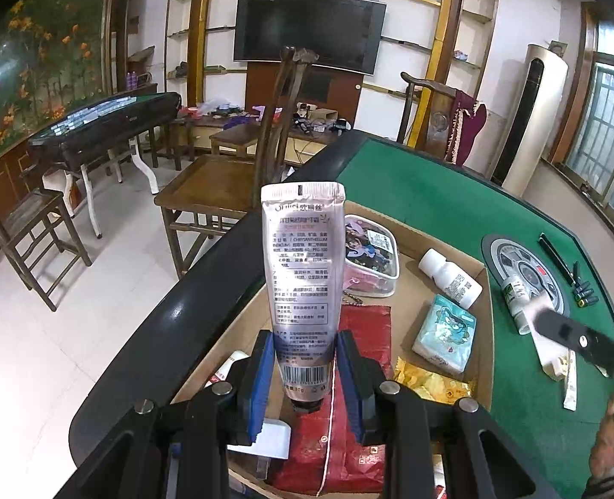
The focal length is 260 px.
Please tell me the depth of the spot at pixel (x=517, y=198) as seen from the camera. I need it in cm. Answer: 61.9 centimetres.
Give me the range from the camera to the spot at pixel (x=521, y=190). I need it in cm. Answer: 154.9 centimetres.
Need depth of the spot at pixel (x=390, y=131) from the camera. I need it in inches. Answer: 83.3 inches.
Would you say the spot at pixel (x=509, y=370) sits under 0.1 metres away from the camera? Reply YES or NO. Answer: NO.
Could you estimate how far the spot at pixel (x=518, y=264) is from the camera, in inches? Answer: 14.2 inches.
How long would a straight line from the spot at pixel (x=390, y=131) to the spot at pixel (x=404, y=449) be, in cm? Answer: 245.6 centimetres.
